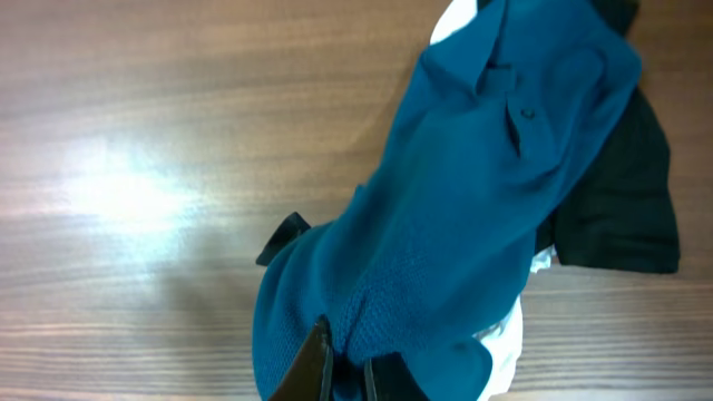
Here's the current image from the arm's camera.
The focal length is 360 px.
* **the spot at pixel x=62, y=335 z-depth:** 43.4 centimetres
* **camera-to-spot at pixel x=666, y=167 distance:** 41.3 centimetres
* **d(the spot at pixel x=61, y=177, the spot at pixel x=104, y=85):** 13.5 centimetres
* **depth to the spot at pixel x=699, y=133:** 42.4 centimetres
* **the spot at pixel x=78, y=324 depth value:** 43.5 centimetres
